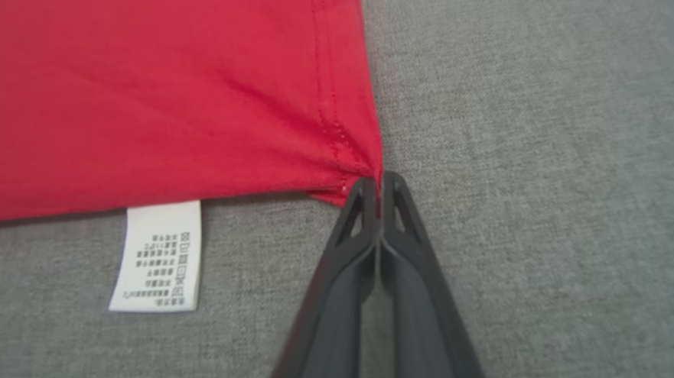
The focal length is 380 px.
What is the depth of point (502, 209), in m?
0.103
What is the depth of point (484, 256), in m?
0.098
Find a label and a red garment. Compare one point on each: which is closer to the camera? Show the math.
Label: at (157, 285), depth ≈ 10.8 cm
Red garment: at (126, 56), depth ≈ 15.2 cm
Comparison: 10.8 < 15.2
Answer: label
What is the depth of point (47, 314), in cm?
11.1
